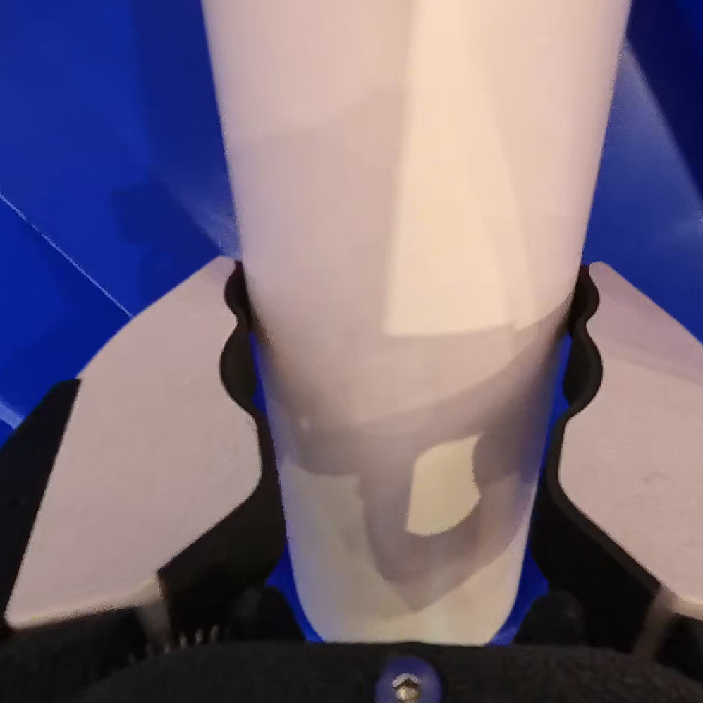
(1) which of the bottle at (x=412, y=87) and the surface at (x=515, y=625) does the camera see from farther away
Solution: The surface at (x=515, y=625), it's more distant.
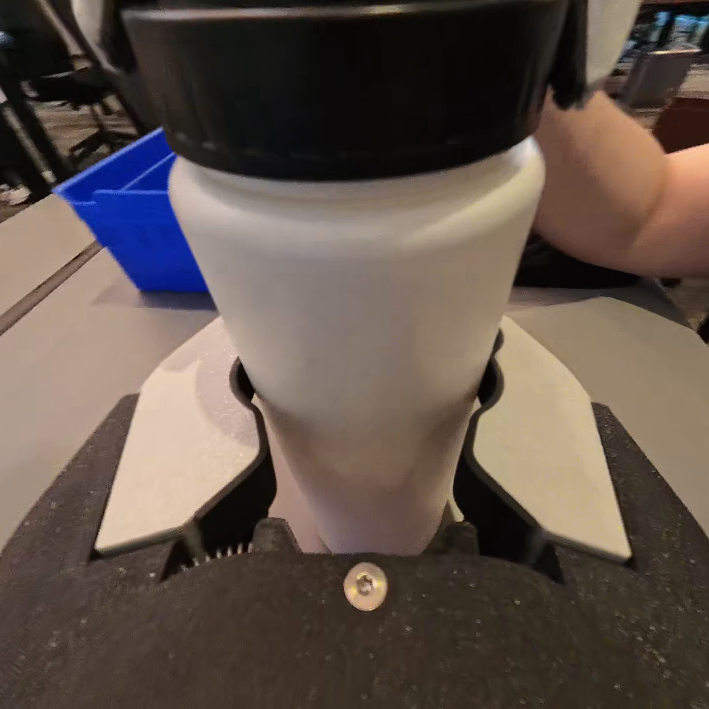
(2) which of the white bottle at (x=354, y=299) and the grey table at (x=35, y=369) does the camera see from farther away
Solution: The grey table, it's more distant.
